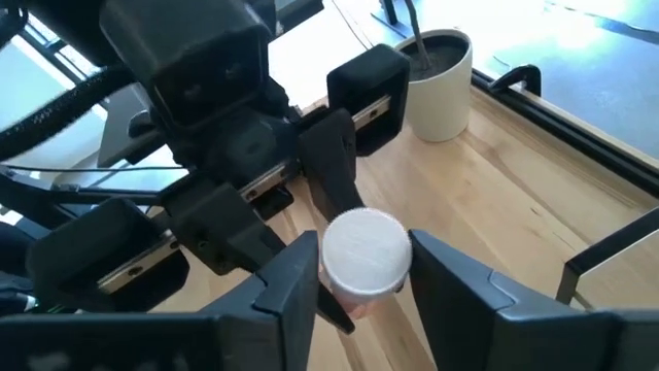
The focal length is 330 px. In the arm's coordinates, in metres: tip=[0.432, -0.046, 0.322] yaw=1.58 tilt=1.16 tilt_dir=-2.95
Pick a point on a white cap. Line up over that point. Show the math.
White cap: pixel (362, 247)
Spot straight below the gripper: (368, 242)
Error right in the picture ≈ 0.000 m
Error up in the picture ≈ -0.005 m
Picture right, in the arm's axes = (cos(yaw), sin(yaw)) = (cos(1.58), sin(1.58)) = (-0.009, 1.000)
Picture up, in the arm's axes = (-sin(yaw), cos(yaw)) = (-1.000, -0.009)
Move = error right × picture right + error up × picture up = 0.000 × (-0.009, 1.000) + (-0.005) × (-1.000, -0.009) = (0.005, 0.000) m
New position = tip + move = (0.432, -0.046) + (0.005, 0.000) = (0.437, -0.046) m
Length of the move = √(0.005² + 0.000²) = 0.005 m
Lined up to begin with (within 0.02 m)? 0.005 < 0.02, so yes
